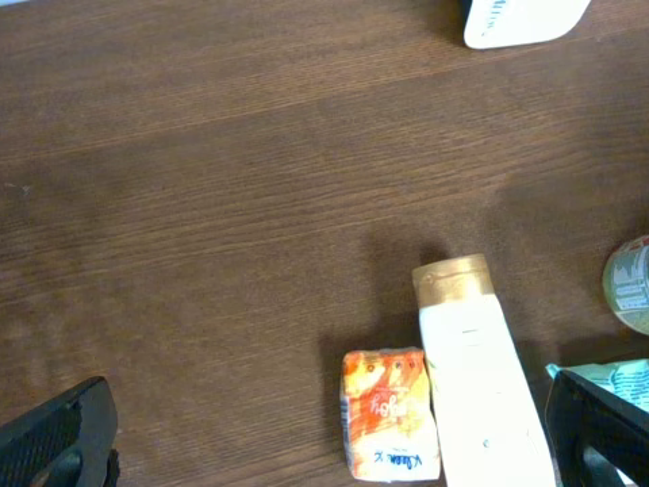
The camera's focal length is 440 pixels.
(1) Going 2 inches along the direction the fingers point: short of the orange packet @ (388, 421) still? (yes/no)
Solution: Yes.
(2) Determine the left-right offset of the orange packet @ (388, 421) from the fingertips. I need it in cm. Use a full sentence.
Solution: Compared with the fingertips, the orange packet @ (388, 421) sits off to the side by 3 centimeters right.
